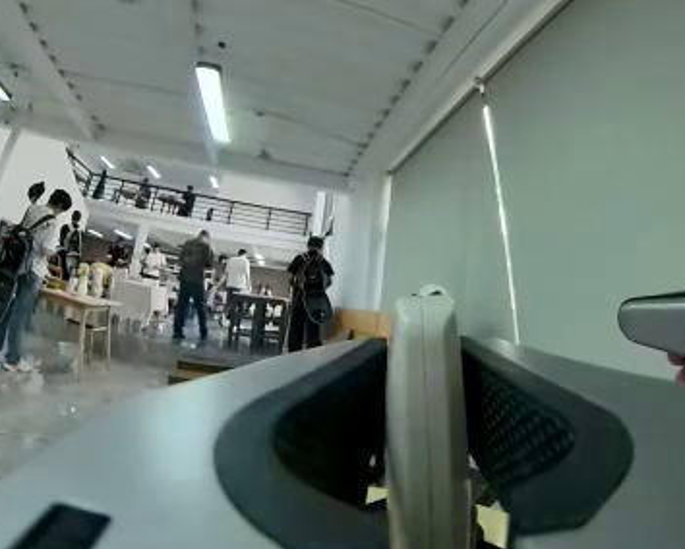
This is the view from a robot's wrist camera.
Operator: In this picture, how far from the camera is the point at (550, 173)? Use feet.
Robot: 4.4
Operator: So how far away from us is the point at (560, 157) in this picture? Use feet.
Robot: 4.1
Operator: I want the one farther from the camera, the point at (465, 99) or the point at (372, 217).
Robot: point at (372, 217)
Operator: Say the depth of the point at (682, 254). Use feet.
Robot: 2.2
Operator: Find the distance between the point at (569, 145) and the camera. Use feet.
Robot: 3.9
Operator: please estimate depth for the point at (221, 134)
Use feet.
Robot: 10.2
